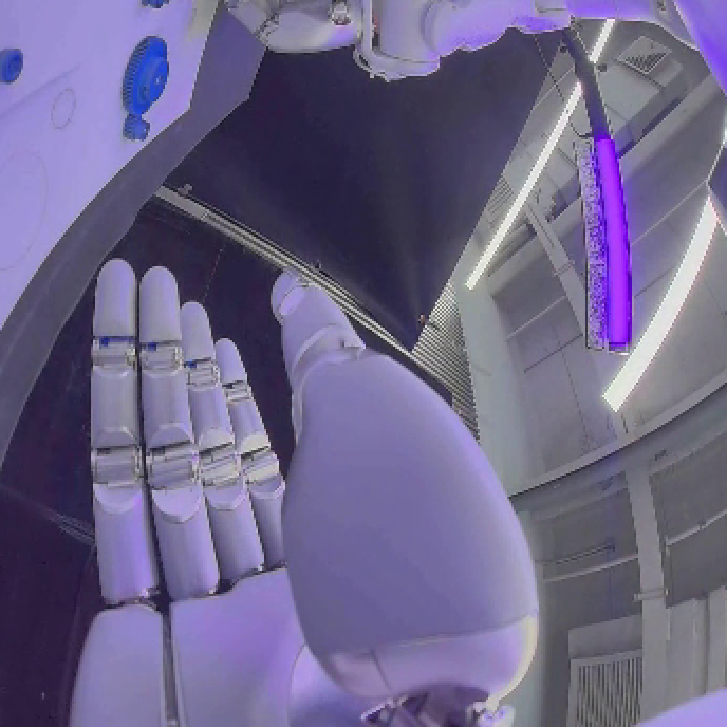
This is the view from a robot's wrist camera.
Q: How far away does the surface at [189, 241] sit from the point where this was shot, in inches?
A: Its depth is about 29.5 in.
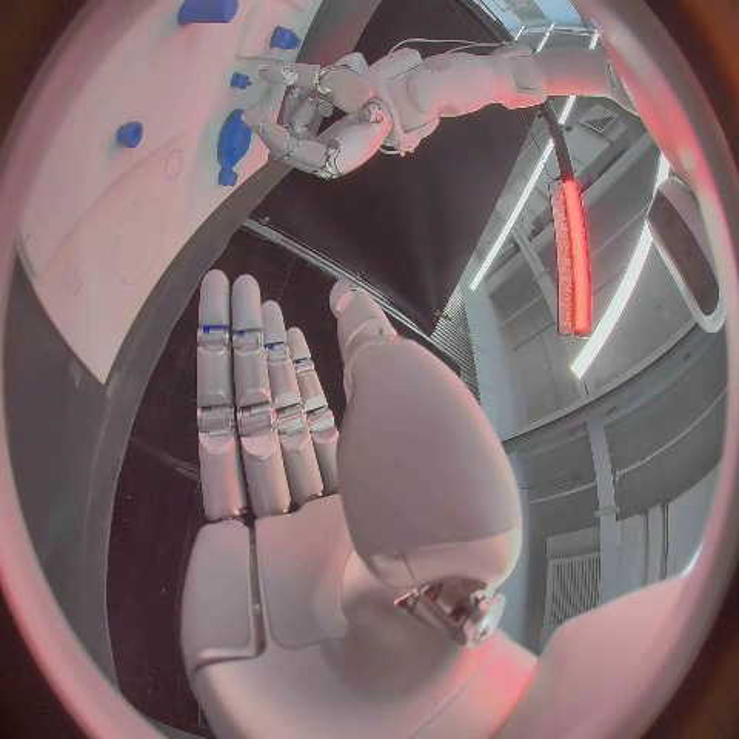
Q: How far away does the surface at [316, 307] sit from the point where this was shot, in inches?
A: Its depth is about 34.1 in.
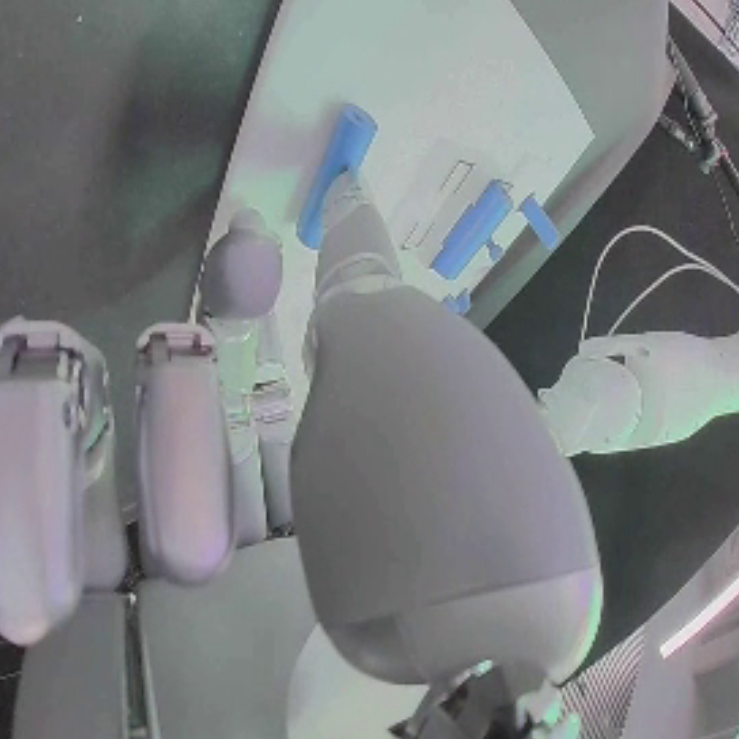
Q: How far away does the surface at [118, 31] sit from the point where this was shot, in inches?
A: Its depth is about 2.2 in.
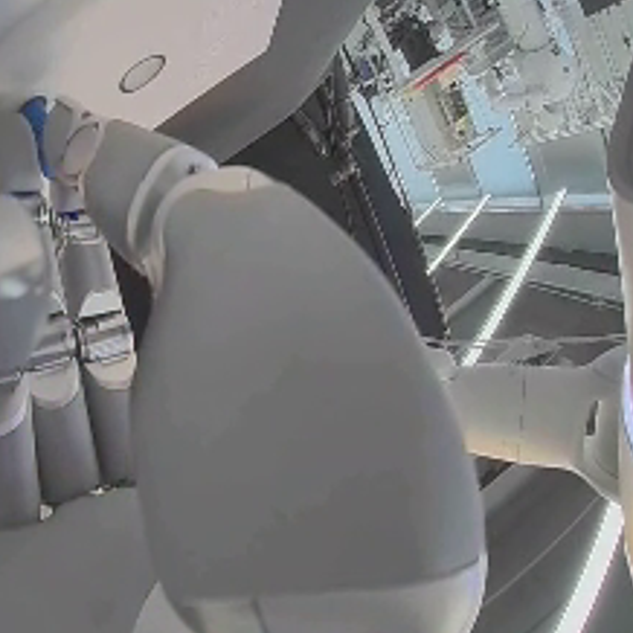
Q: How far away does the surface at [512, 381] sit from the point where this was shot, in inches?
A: Its depth is about 17.9 in.
